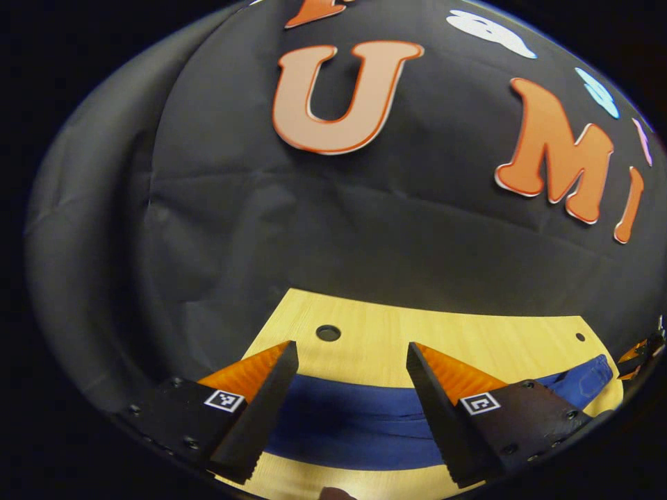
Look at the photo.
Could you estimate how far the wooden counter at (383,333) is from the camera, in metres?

0.480 m.

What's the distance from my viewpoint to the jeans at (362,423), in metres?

0.250 m.

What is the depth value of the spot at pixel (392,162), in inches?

14.5 in.

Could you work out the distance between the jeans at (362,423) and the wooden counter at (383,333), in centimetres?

26.0 cm.

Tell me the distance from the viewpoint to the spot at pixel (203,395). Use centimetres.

6.4 cm.

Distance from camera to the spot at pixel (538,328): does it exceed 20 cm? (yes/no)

Yes.

